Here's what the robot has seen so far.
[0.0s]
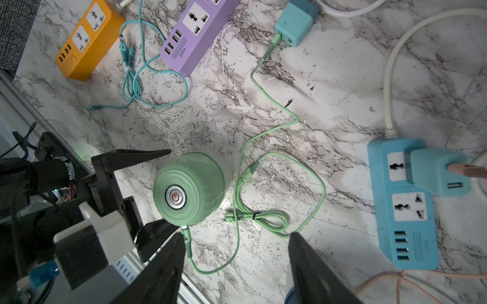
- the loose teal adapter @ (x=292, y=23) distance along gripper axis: 22 cm
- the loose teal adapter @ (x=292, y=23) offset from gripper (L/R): right: 7 cm
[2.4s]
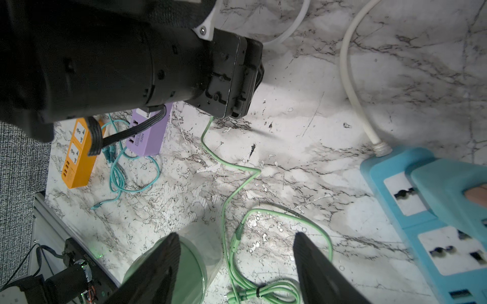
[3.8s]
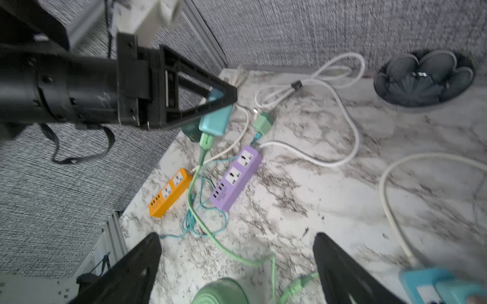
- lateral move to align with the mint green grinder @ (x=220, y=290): left: 3 cm
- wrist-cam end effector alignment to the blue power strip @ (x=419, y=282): right: 22 cm / down: 14 cm
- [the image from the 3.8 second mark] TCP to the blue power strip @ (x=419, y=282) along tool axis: 6 cm
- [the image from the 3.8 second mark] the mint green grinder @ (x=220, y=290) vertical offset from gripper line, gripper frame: down: 20 cm
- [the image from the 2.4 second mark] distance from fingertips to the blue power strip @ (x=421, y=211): 17 cm
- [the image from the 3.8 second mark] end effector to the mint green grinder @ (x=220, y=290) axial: 7 cm
